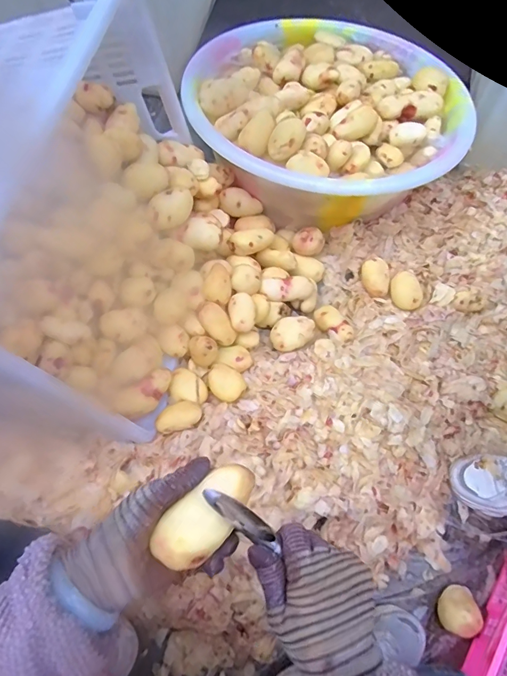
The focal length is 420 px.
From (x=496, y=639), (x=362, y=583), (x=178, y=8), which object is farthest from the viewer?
(x=178, y=8)

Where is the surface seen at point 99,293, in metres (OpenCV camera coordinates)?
(-0.276, -0.080, 0.745)

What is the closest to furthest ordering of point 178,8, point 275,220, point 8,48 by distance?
point 8,48
point 275,220
point 178,8

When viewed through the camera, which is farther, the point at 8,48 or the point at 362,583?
the point at 8,48

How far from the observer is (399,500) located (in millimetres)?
664

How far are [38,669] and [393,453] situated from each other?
55.9cm

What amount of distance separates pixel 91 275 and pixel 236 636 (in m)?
0.614

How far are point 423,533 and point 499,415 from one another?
28.5 cm

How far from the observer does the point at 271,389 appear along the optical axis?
2.545 ft

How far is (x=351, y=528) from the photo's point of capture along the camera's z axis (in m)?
0.650

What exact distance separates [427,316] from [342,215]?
0.959 ft

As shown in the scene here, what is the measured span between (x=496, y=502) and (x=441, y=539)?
0.113m

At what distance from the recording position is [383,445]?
69.0cm

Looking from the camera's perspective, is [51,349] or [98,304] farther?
[98,304]

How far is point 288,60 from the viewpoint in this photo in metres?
1.029

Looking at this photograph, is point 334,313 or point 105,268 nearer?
point 105,268

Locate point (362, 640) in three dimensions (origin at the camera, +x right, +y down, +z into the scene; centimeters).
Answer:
(8.3, 22.9, 31.5)

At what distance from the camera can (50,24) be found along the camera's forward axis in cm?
65.9

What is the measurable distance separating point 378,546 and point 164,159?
848 millimetres

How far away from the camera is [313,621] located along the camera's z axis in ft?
0.987

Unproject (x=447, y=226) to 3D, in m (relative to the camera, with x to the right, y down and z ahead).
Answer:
(0.456, -0.262, 0.975)

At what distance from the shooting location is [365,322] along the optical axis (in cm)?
87.4

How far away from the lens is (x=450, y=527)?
71.8 centimetres
